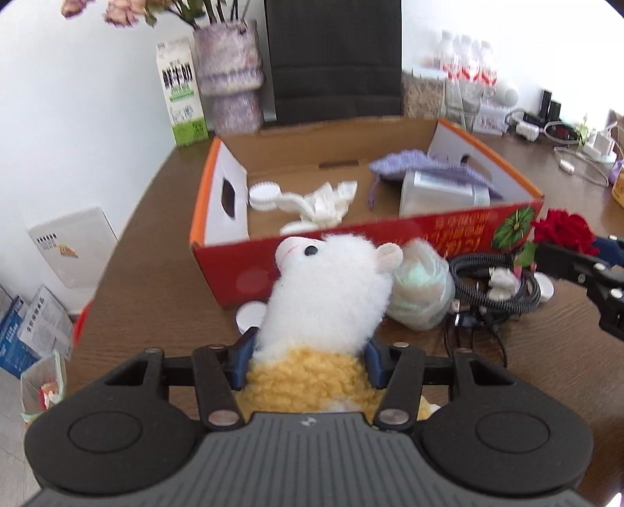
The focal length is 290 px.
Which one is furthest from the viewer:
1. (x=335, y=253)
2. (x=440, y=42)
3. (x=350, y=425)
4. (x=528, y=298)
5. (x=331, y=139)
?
(x=440, y=42)

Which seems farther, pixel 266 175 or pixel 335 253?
pixel 266 175

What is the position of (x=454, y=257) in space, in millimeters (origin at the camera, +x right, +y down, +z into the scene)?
(132, -3, 244)

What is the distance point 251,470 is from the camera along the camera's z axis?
43 mm

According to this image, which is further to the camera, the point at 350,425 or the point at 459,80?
the point at 459,80

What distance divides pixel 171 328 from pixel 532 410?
25.0 cm

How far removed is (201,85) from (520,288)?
0.591 m

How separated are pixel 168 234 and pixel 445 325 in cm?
30.9

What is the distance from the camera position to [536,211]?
222mm

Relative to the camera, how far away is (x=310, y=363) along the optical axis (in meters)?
0.107

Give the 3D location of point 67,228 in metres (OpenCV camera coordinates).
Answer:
(-0.814, -0.110, 0.726)

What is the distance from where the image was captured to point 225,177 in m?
0.306

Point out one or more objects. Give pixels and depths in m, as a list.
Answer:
- plush sheep (332, 288): 0.124 m

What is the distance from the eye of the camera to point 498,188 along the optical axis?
0.917ft

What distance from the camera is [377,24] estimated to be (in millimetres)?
395

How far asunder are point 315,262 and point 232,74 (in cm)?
47.9

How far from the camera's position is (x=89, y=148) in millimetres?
578

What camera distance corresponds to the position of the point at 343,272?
128 millimetres
